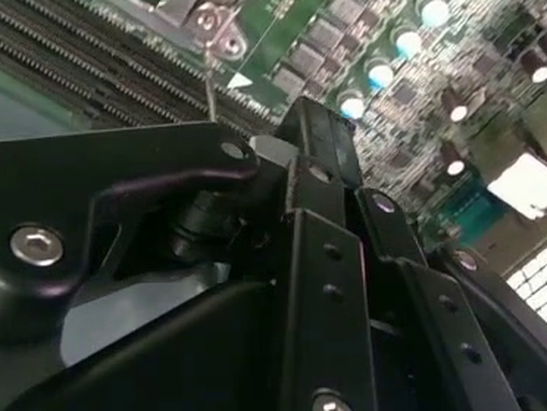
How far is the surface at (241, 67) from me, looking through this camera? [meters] 0.201 m
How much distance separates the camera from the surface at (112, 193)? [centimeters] 8.9 cm
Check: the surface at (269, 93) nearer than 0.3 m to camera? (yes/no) Yes
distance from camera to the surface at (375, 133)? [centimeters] 21.5 cm
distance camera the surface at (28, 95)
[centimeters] 21.0 cm
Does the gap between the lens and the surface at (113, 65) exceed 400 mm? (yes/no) No
